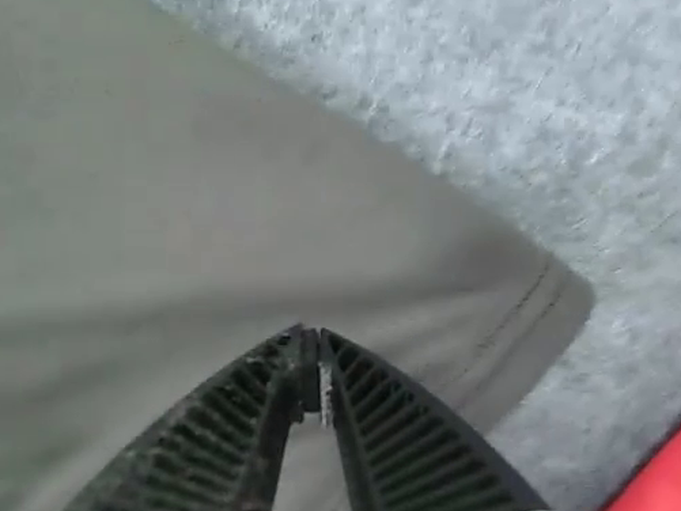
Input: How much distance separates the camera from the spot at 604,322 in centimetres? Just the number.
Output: 19.1
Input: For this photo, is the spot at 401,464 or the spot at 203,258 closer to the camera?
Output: spot at 401,464
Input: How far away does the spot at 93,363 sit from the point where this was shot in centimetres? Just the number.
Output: 18.6
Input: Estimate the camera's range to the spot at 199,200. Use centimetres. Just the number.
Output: 17.5
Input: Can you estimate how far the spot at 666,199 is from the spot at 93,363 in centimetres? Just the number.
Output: 17.6
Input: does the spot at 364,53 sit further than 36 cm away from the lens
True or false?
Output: False
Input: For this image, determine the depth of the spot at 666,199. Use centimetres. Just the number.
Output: 18.0
